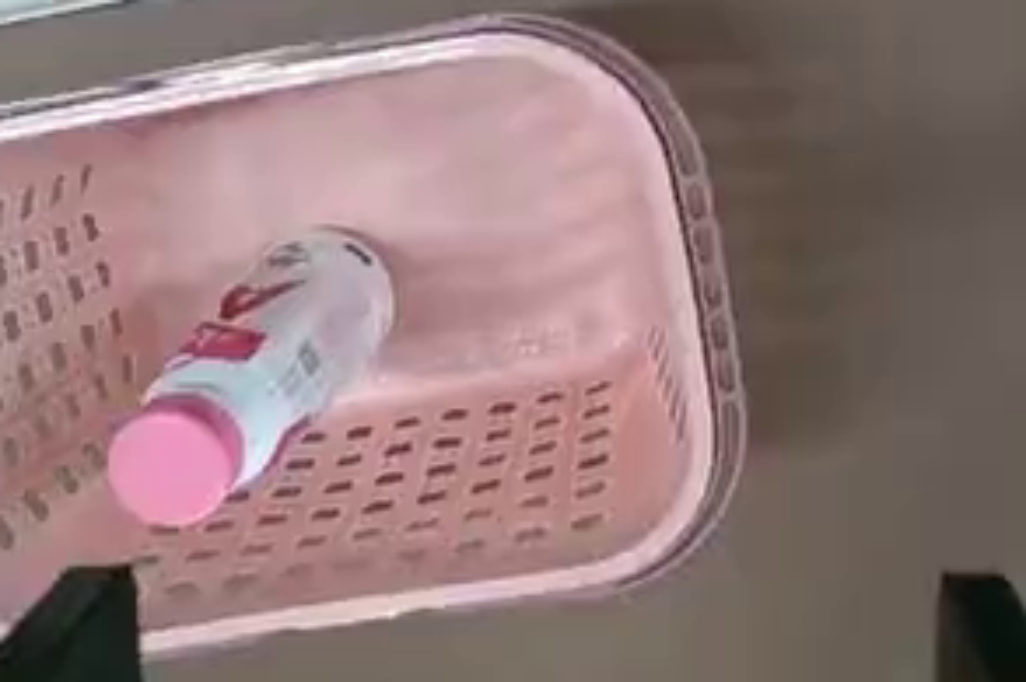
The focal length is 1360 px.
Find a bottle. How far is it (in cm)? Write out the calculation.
Pixel: (299, 327)
Opposite edges: (196, 325), (297, 426)
Size in pixels = sqrt((297 - 196)^2 + (426 - 325)^2) = 143 px
Real size: about 5.1 cm
Depth = focal length * real size / size in pixels = 1360 * 5.1 / 143 = 48.5 cm
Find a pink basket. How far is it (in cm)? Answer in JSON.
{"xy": [537, 445], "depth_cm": 56.2}
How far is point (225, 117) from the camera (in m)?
0.609
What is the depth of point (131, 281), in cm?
61.2
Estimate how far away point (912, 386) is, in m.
0.624
